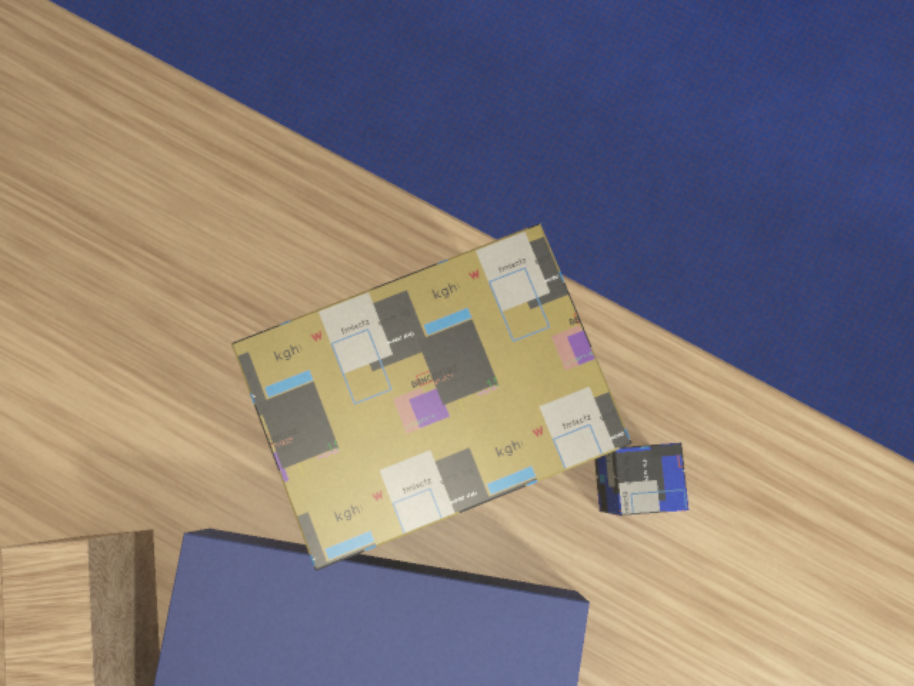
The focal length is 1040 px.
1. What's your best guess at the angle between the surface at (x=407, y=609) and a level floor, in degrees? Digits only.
0
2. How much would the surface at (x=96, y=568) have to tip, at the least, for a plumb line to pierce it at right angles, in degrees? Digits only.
90
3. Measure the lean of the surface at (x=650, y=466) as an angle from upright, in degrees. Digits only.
90
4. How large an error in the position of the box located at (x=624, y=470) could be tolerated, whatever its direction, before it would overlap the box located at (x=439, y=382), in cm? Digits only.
1.3
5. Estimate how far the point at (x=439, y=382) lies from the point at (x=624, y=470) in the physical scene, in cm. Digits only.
16.7
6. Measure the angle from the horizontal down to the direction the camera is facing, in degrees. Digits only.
82
